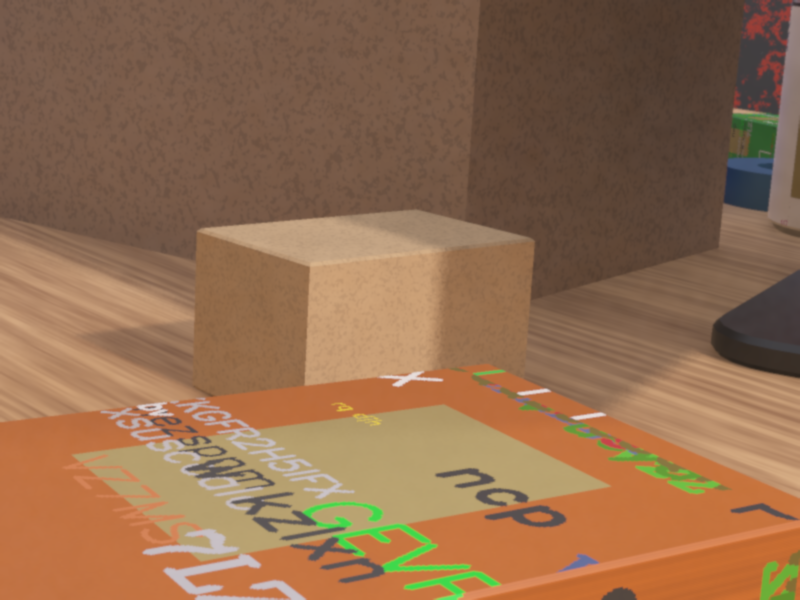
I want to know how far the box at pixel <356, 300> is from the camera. 15.0 inches.
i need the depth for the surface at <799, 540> 9.4 inches.
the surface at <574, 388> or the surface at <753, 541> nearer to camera The surface at <753, 541>.
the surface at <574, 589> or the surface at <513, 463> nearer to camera The surface at <574, 589>.
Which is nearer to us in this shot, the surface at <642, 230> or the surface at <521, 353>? The surface at <521, 353>.
